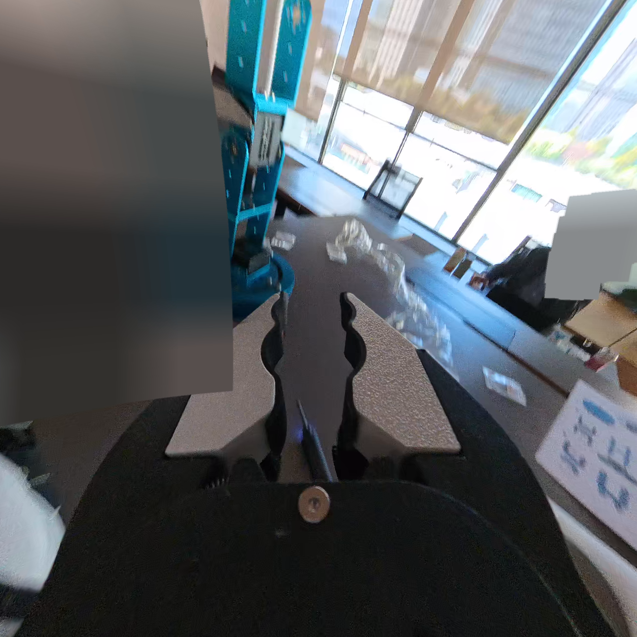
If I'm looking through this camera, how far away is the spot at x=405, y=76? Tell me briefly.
10.2 ft.
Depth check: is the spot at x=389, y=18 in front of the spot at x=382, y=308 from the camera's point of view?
no
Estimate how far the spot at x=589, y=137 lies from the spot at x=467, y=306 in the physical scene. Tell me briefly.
Looks like 10.4 ft.
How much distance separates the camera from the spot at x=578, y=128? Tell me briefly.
Depth: 7.9 ft.
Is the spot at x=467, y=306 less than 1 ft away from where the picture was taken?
no
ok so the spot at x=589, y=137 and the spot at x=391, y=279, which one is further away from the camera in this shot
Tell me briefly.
Looks like the spot at x=589, y=137.
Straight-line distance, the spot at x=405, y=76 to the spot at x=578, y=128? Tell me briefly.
Best guess: 6.1 ft.
